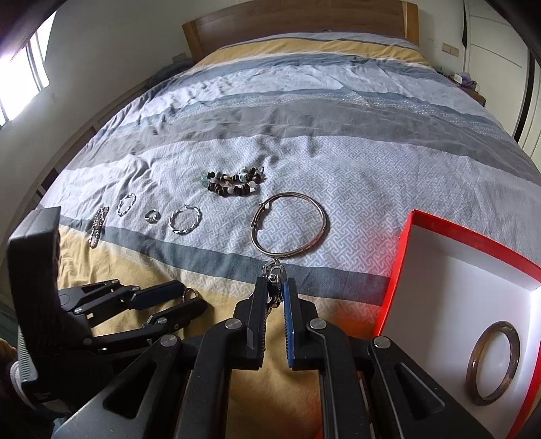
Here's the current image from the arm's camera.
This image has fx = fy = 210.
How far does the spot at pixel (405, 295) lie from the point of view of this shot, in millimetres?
131 millimetres
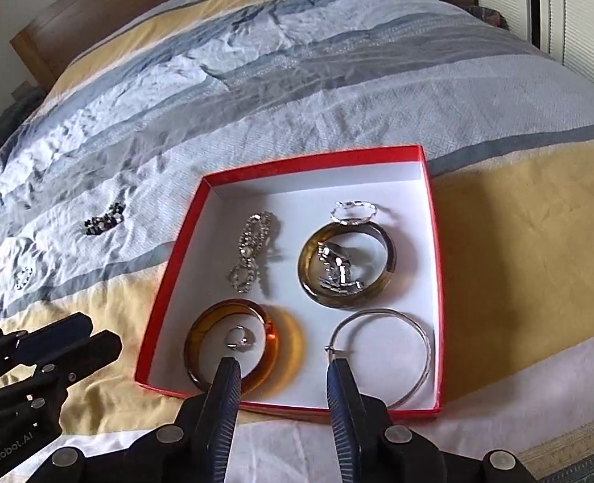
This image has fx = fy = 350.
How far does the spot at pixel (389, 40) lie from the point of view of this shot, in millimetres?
511 millimetres
